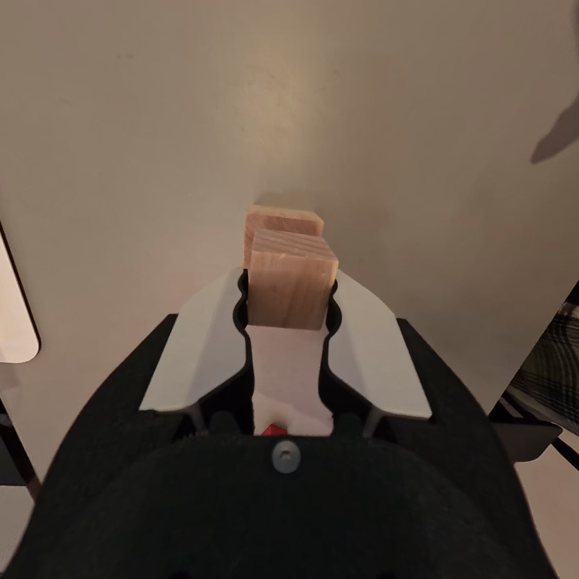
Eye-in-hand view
### How much distance separates the camera from the spot at pixel 541,285? Roughly is fine. Spell it out.
twenty-four centimetres

### I want to know how far the spot at pixel 541,285 is from the smaller wooden cube at pixel 289,291. Roughly is fine. Spell it out.
twenty-eight centimetres

### Going by depth from the camera, is the smaller wooden cube at pixel 289,291 the nearer one relative to the spot at pixel 94,20?
yes

### How far off is the spot at pixel 357,94 from whoever took this picture? Roughly is fine. Spell it out.
seventeen centimetres

### Depth of the spot at pixel 222,17 from the viewer? Roughly is fine. Spell it out.
fifteen centimetres

### Checking: how far is the spot at pixel 353,458 from my camera right now? Roughly is fine. Spell it out.
five centimetres

### Between the spot at pixel 426,275 and the spot at pixel 520,446, which is at greater depth?
the spot at pixel 520,446

